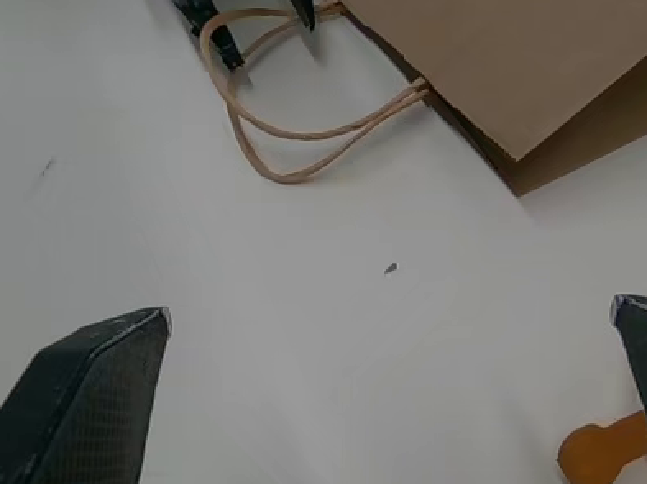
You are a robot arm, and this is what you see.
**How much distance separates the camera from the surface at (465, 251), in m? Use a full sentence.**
Along the camera's viewing axis, the surface at (465, 251) is 0.253 meters out.

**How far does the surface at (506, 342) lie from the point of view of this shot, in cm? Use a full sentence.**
Seen from the camera, the surface at (506, 342) lies at a depth of 23.4 centimeters.

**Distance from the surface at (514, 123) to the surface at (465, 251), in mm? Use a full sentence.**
A straight line from the surface at (465, 251) to the surface at (514, 123) would be 55 millimeters long.

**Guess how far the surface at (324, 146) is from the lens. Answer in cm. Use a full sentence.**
Looking through the camera, the surface at (324, 146) is about 27.9 centimeters away.

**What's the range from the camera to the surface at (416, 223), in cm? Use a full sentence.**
Looking through the camera, the surface at (416, 223) is about 26.0 centimeters away.

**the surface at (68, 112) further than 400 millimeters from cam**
no

